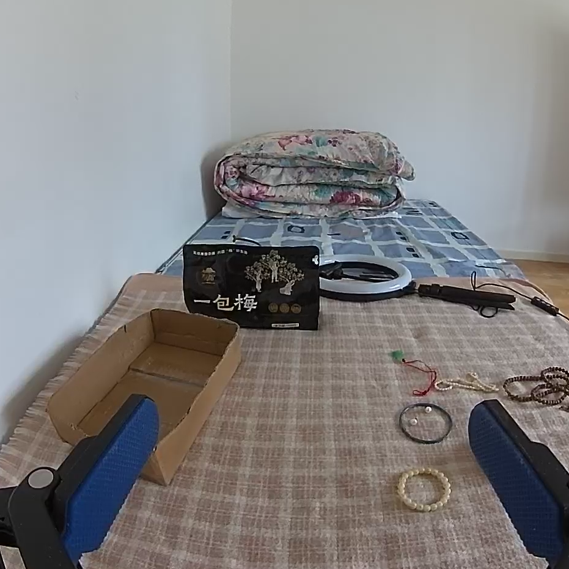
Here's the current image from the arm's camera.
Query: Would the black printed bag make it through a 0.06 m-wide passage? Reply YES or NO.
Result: NO
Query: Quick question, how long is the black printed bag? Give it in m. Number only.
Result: 0.243
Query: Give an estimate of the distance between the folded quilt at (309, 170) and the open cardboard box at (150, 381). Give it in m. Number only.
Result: 1.064
